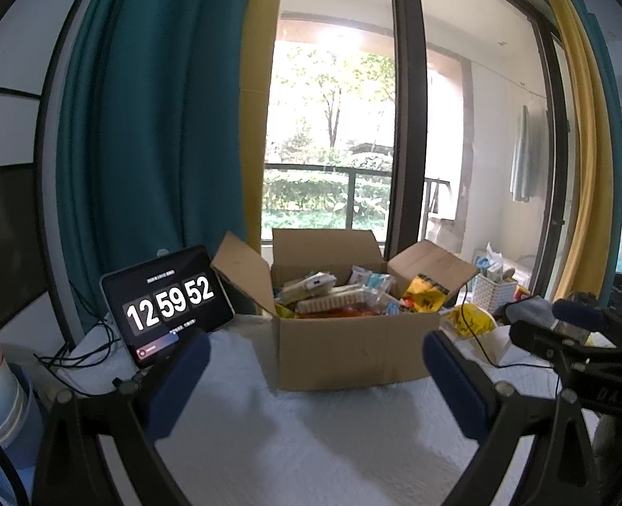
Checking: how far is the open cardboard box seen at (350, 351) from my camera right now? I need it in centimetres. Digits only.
35.7

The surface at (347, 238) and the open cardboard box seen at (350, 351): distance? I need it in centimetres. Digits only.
34.4

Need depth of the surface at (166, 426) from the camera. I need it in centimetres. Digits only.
6.6

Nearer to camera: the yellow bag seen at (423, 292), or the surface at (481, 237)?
yellow bag seen at (423, 292)

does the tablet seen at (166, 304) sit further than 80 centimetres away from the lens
No.

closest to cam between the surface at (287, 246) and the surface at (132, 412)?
surface at (132, 412)

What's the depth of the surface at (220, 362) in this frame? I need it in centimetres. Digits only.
42.4

